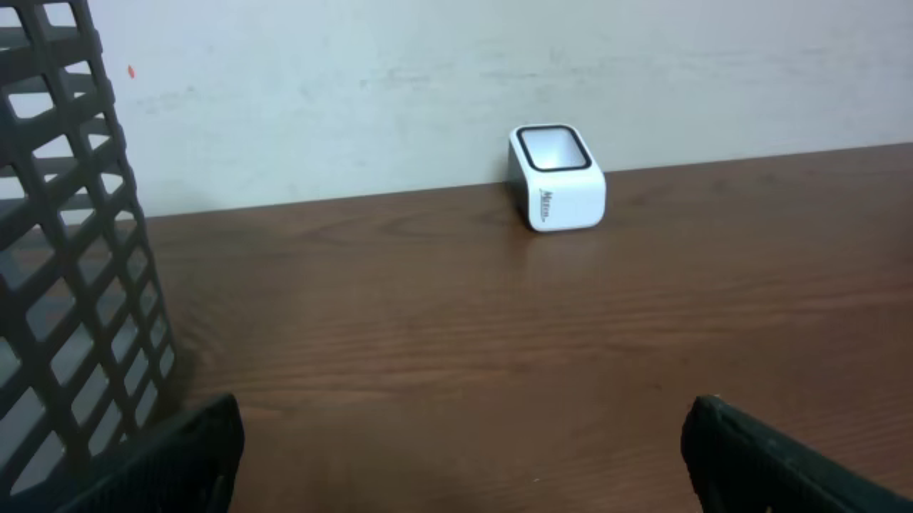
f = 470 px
L/R of the white barcode scanner w.r.t. gripper = right
the white barcode scanner depth (from camera) = 0.489m
